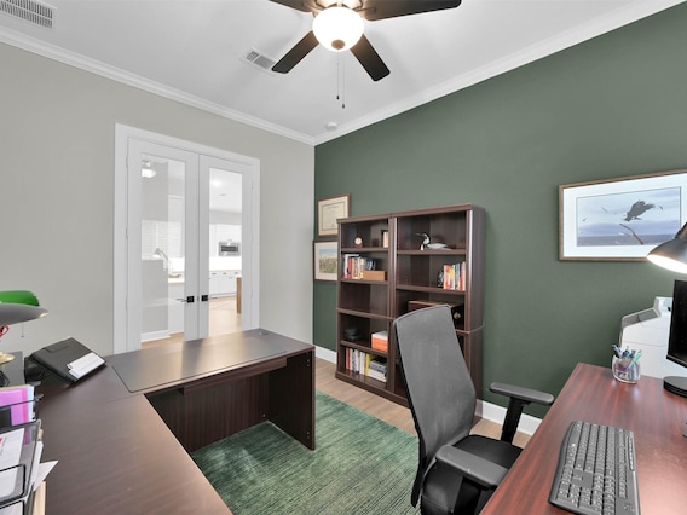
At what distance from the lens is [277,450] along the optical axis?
217cm

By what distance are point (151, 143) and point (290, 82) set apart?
1.41 metres

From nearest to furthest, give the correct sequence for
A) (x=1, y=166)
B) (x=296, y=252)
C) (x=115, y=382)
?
(x=115, y=382) → (x=1, y=166) → (x=296, y=252)

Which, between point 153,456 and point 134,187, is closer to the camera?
point 153,456

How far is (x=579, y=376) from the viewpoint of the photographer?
1.65 m

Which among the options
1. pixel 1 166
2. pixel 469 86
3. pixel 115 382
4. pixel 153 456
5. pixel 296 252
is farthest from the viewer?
pixel 296 252

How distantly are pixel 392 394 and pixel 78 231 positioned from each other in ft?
9.98

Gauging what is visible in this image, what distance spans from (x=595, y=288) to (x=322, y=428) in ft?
7.26

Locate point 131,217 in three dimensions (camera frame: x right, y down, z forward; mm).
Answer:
(-1913, -365, 2813)

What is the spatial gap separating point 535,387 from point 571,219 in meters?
1.28

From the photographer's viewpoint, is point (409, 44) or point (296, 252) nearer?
point (409, 44)

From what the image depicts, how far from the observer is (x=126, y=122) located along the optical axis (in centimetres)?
277

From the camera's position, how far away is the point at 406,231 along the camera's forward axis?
3.09m

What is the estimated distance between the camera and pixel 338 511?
1683 millimetres

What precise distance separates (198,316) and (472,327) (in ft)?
8.52

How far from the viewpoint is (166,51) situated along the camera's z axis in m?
2.44

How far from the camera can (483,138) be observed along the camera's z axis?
8.97 feet

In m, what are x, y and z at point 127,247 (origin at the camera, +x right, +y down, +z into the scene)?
(-1.93, -0.09, 2.79)

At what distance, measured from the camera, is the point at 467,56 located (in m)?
2.51

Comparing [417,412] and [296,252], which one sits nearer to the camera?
[417,412]

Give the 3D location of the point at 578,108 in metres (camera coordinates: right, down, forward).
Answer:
(1.66, -1.05, 2.26)

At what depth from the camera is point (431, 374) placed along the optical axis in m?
1.35

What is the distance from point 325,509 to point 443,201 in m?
2.51
